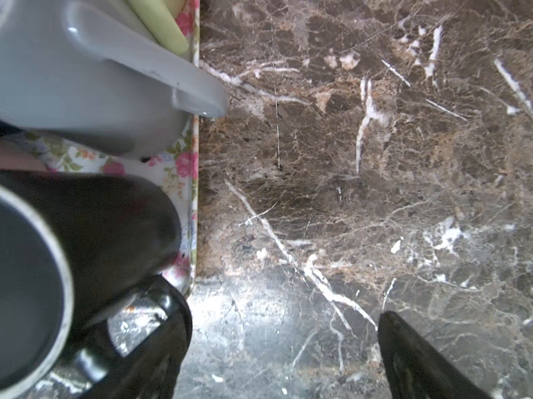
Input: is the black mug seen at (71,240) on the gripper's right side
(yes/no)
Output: no
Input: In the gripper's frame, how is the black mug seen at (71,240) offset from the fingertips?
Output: left: 77 mm / up: 37 mm / forward: 6 mm
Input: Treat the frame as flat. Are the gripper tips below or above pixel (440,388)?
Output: above
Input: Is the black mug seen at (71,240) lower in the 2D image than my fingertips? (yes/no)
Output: no
